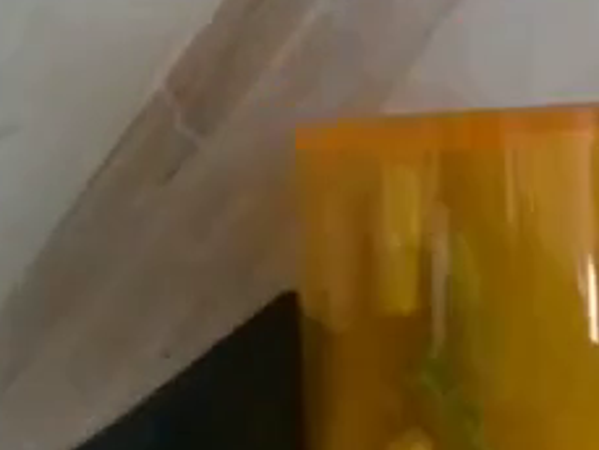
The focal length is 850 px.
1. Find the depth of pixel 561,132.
The camera sees pixel 561,132 at a depth of 7.8 centimetres.
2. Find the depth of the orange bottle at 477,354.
The camera sees the orange bottle at 477,354 at a depth of 7.9 centimetres.
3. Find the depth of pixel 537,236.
The camera sees pixel 537,236 at a depth of 7.8 centimetres.
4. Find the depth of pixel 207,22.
The camera sees pixel 207,22 at a depth of 9.7 centimetres.
